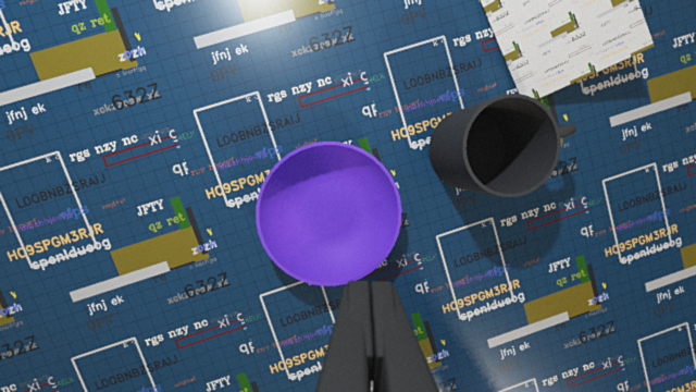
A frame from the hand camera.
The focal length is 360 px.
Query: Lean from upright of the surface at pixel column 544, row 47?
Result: about 64°
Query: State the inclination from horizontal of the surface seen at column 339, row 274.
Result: about 62°
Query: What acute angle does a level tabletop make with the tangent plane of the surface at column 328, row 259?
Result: about 41°
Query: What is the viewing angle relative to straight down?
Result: about 8°
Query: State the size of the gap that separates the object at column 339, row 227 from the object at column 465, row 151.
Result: about 2 inches
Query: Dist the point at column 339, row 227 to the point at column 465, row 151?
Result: about 6 inches
